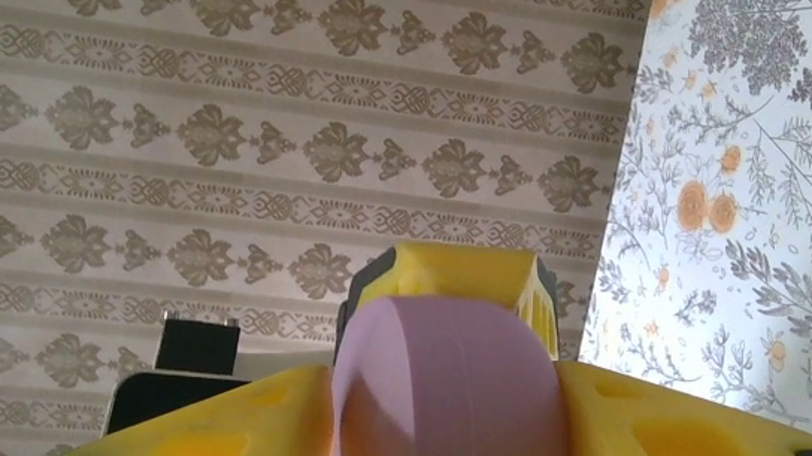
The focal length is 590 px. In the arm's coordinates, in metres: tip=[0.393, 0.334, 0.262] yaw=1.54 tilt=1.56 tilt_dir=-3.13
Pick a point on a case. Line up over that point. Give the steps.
Case: pixel (453, 407)
Spot straight below the gripper: (440, 391)
Gap right in the image: about 0.012 m
Gap up in the image: about -0.015 m
Image right, in the arm's axes = (cos(yaw), sin(yaw)) = (cos(1.54), sin(1.54)) = (0.031, 1.000)
Image up, in the arm's axes = (-sin(yaw), cos(yaw)) = (-1.000, 0.031)
Move = gap right * image right + gap up * image up = 0.012 * (0.031, 1.000) + (-0.015) * (-1.000, 0.031) = (0.015, 0.012) m
New position = tip + move = (0.393, 0.334) + (0.015, 0.012) = (0.408, 0.346) m
Distance to move = sqrt(0.015^2 + 0.012^2) = 0.019 m
Lined up before moving (within 0.02 m)? 0.019 < 0.02, so yes
